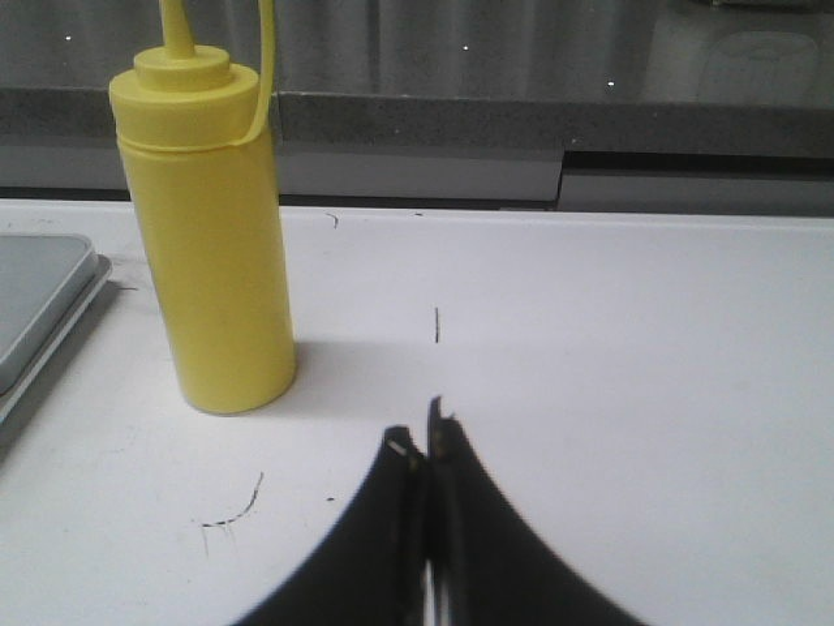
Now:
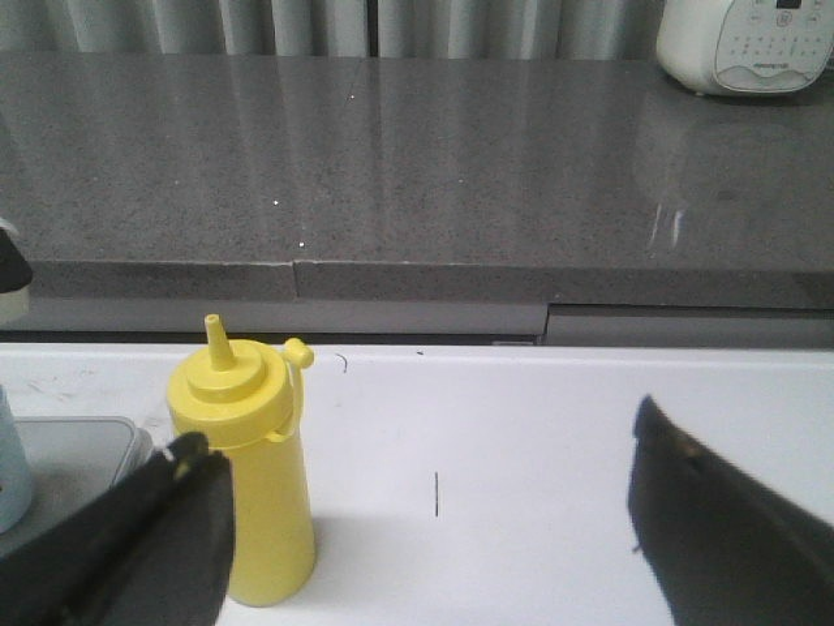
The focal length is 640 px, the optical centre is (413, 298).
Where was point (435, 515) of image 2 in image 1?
[436, 342]
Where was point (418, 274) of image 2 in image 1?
[419, 111]
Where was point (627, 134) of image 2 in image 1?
[644, 23]
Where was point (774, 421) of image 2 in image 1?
[819, 270]
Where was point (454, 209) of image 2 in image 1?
[458, 64]
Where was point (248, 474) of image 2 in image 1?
[208, 195]
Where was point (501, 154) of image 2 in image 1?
[509, 32]
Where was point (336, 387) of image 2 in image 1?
[325, 238]
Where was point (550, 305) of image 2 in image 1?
[565, 158]
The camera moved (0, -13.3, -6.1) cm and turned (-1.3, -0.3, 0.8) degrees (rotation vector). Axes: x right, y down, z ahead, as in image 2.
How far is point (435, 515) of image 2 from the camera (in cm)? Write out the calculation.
Match in image 1: (436, 342)
Lens distortion: small
Corrected for the turn = (436, 342) rotated by (1.3, 0.3, -0.8) degrees = (440, 327)
Disparity in y = 327 − 515 = -188 px
Pixels from centre = 327 − 298 = 29 px
Depth = (focal length × move down − pixels from centre × move ahead) / disparity = (640 × (-13.3) − 29 × (-6.1)) / (-188) = (-8512 − (-176.9)) / (-188) = -8335.1 / (-188) = 44.3 cm
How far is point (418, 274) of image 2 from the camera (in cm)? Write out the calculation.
Match in image 1: (419, 111)
Lens distortion: small
Corrected for the turn = (419, 111) rotated by (1.3, 0.3, -0.8) degrees = (420, 95)
Disparity in y = 95 − 274 = -179 px
Pixels from centre = 95 − 298 = -203 px
Depth = (focal length × move down − pixels from centre × move ahead) / disparity = (640 × (-13.3) − (-203) × (-6.1)) / (-179) = (-8512 − 1238.3) / (-179) = -9750.3 / (-179) = 54.5 cm
